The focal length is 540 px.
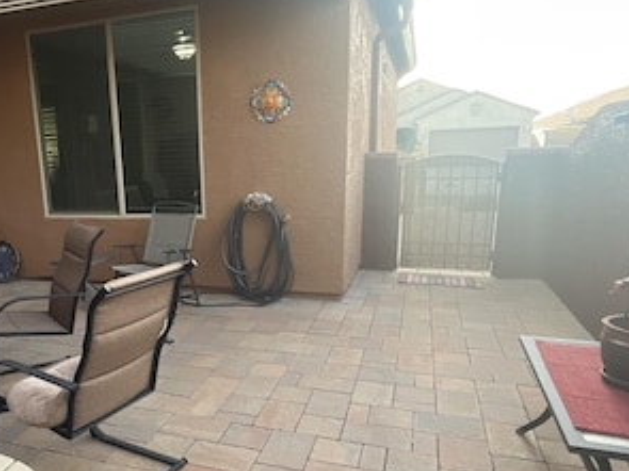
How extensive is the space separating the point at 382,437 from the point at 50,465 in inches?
58.6

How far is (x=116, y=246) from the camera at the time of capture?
17.0ft

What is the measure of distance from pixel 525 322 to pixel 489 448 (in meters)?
2.15

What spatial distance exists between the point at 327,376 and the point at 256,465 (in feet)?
3.50

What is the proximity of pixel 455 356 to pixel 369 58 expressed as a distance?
3967 mm

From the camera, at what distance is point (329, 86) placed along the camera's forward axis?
478cm

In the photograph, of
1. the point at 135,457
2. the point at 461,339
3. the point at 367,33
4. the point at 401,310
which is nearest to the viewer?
the point at 135,457

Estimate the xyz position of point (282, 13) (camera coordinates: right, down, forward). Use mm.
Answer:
(-335, -1838, 4804)

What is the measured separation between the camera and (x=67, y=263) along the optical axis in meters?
2.91

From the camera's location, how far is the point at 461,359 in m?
3.58

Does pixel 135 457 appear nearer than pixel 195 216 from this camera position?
Yes

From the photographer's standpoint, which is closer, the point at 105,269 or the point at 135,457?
the point at 135,457

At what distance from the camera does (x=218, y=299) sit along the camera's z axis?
4854 mm

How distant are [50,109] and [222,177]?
2.10 metres

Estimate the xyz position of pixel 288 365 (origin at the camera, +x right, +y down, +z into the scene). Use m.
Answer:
(-0.18, 0.82, 3.33)

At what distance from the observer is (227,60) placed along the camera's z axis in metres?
4.90

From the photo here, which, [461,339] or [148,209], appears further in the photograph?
[148,209]

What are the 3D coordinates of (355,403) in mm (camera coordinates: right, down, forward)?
(185, 888, 2846)

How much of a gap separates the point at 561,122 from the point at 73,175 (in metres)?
9.93

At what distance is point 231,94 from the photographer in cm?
494

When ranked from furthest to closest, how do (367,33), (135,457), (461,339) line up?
(367,33)
(461,339)
(135,457)

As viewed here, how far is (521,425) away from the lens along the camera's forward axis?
272cm

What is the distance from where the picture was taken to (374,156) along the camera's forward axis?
637 cm
